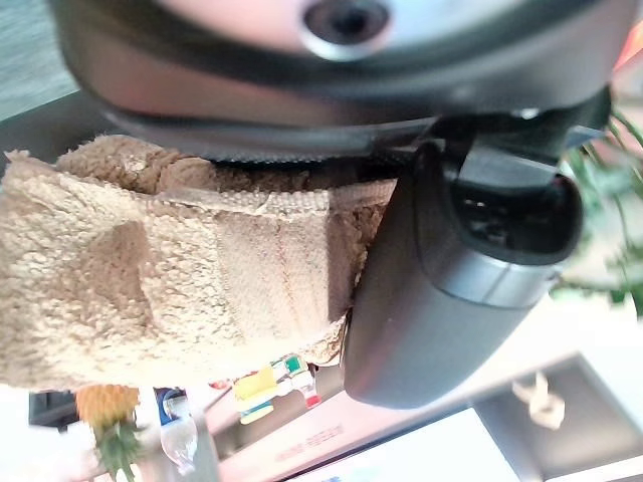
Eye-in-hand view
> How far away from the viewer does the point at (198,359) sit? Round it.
3 in
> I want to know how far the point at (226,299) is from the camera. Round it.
3 in
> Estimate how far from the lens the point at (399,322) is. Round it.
3 in
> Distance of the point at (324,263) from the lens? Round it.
3 in
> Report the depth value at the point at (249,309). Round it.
3 in
